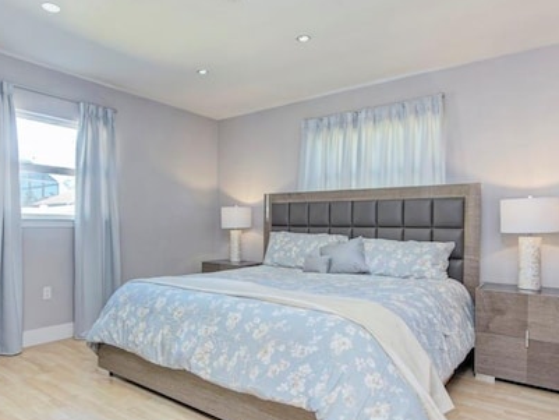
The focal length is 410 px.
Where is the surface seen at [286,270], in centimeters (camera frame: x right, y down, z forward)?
(5, 57, 385)

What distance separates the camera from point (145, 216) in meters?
4.48

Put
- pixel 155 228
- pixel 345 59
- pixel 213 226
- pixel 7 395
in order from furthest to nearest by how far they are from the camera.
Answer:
pixel 213 226 > pixel 155 228 > pixel 345 59 > pixel 7 395

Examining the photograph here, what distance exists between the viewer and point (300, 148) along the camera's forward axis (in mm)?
4723

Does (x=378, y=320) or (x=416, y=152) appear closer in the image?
(x=378, y=320)

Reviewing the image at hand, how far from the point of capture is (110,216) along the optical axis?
3994mm

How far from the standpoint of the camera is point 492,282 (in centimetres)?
358

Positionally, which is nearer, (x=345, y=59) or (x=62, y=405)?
(x=62, y=405)

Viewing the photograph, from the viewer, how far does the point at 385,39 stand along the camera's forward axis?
332cm

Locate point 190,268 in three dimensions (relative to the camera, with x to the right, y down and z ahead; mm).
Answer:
(-1157, 753, 5071)

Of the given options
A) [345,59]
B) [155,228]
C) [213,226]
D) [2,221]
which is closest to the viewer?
[2,221]

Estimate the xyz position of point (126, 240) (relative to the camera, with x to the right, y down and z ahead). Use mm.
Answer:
(-1687, 337, 4260)

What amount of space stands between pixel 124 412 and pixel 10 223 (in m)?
1.95

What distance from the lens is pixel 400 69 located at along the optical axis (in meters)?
3.93

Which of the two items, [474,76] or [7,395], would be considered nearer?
[7,395]

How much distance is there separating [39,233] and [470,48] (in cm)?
400

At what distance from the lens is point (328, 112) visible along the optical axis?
4.59 m

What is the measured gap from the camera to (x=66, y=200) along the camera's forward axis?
149 inches

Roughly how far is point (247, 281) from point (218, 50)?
1.90 meters

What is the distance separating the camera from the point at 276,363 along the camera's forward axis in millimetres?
1915

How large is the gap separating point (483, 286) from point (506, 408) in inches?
36.6

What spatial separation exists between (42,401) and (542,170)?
13.2 ft

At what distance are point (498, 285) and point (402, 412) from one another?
2.10 m
